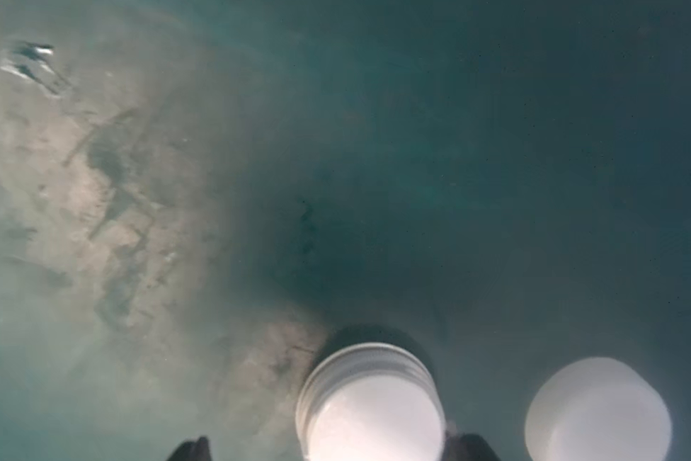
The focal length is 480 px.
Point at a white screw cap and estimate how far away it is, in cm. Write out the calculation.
Pixel: (374, 425)
Edge pixels: (301, 445), (440, 406)
Span in the image = √((440 - 301)² + (445 - 406)²) = 144 px
Physical span ≈ 3.7 cm
Distance from the camera = focal length · physical span / span in the image = 480 · 3.7 / 144 = 12.3 cm
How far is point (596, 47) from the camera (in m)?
0.124
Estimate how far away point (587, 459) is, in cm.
13.6
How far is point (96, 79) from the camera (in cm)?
11.2
